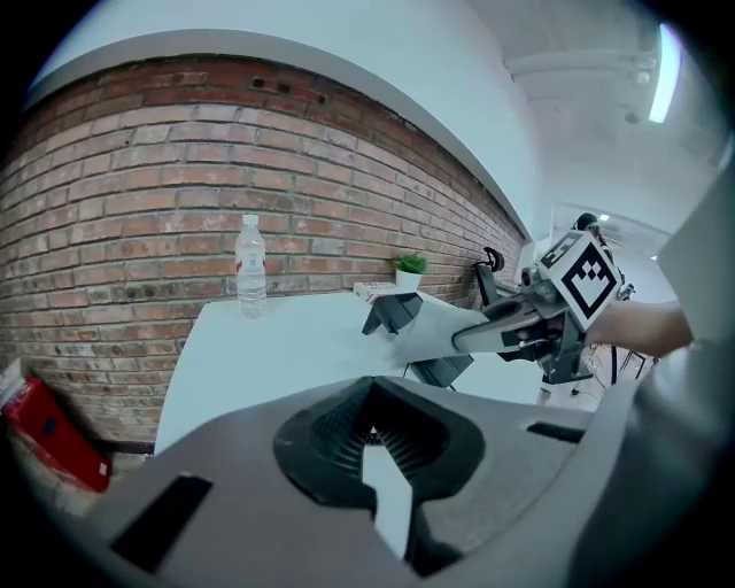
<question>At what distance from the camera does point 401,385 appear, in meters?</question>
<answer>approximately 0.090m</answer>
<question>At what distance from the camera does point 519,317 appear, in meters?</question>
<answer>approximately 0.150m</answer>
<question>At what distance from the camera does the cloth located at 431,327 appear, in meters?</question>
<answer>approximately 0.216m</answer>
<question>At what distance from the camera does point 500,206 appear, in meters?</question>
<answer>approximately 1.184m</answer>
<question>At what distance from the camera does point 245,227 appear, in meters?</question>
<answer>approximately 0.305m</answer>
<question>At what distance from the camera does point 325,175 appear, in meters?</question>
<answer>approximately 0.457m</answer>
